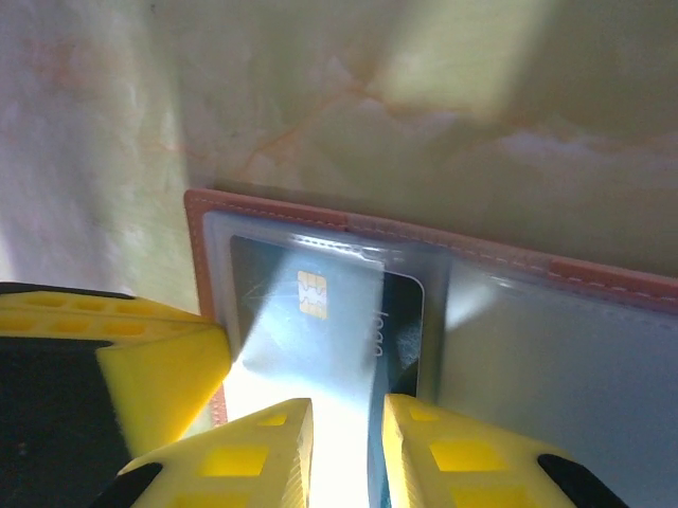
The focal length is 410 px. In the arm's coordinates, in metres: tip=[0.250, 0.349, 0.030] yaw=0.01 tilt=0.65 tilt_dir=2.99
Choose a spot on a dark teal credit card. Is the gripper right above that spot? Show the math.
Dark teal credit card: at (319, 319)
Where the gripper would land: (377, 389)
Offset right in the picture ≈ -0.016 m
Offset up in the picture ≈ 0.015 m
Picture right, in the arm's axes = (cos(yaw), sin(yaw)) = (cos(0.01), sin(0.01)) = (1.000, 0.010)
Picture up, in the arm's axes = (-sin(yaw), cos(yaw)) = (-0.010, 1.000)
Move = offset right · picture right + offset up · picture up = -0.016 · (1.000, 0.010) + 0.015 · (-0.010, 1.000) = (-0.016, 0.015) m
Goal = tip + move = (0.250, 0.349) + (-0.016, 0.015) = (0.234, 0.364) m
Length of the move = √((-0.016)² + 0.015²) = 0.022 m
Lined up (within 0.02 m)? 0.022 ≥ 0.02, so no
